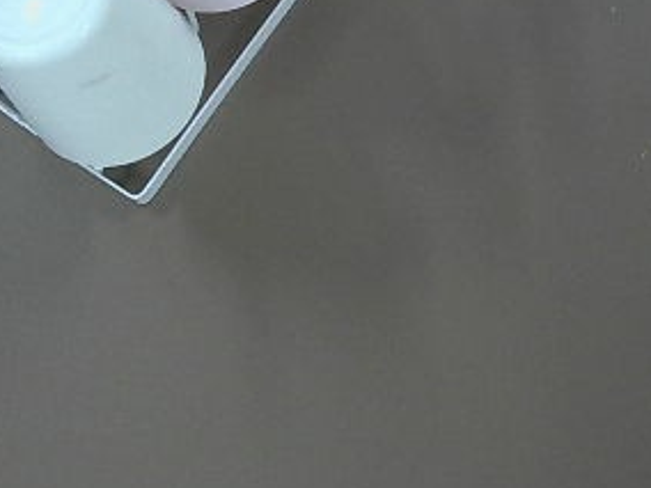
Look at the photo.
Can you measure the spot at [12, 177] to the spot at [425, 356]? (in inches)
8.4 inches

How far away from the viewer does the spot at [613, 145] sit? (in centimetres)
49.8 centimetres

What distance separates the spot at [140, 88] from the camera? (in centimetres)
39.5 centimetres

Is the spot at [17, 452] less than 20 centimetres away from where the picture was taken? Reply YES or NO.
NO

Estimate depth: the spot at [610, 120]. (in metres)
0.499 metres

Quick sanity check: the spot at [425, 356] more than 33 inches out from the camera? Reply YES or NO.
NO

